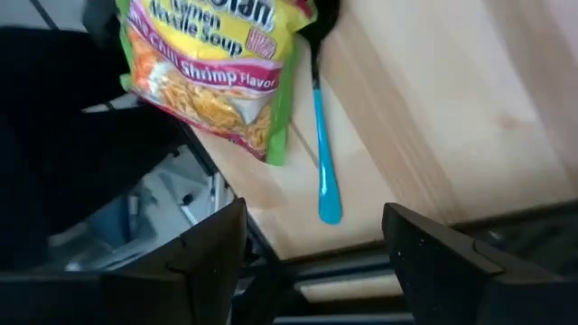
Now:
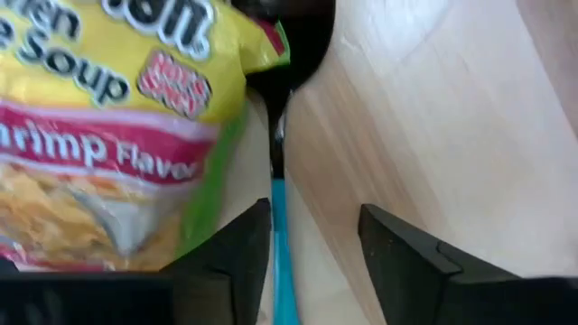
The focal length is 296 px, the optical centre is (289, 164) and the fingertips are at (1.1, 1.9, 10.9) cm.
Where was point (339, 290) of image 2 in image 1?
[358, 149]
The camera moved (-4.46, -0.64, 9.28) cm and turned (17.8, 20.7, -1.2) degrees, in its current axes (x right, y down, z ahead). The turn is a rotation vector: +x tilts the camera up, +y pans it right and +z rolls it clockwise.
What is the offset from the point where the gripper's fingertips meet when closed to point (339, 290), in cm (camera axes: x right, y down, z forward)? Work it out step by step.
Match in image 1: (358, 149)
Lens distortion: small
Corrected for the turn = (358, 149) rotated by (-17.8, -20.7, 1.2) degrees = (249, 244)
Disparity in x = 249 - 339 = -90 px
Pixels from centre = 249 - 289 = -40 px
Depth = (focal length · move right - pixels from centre · move ahead) / disparity = (296 · (-4.46) - (-40) · 9.28) / (-90) = (-1320.16 - (-371.2)) / (-90) = -948.96 / (-90) = 10.5 cm
Right of the camera = (x - centre x) · depth / focal length = (339 - 289) · 10.5 / 296 = 1.8 cm
Down from the camera = (y - centre y) · depth / focal length = (290 - 164) · 10.5 / 296 = 4.5 cm
Offset = (right, down, depth) - fingertips = (1.8, 4.5, 10.5) - (1.1, 1.9, 10.9) = (0.7, 2.6, -0.4) cm
If I closed now, would that point be between the fingertips? no
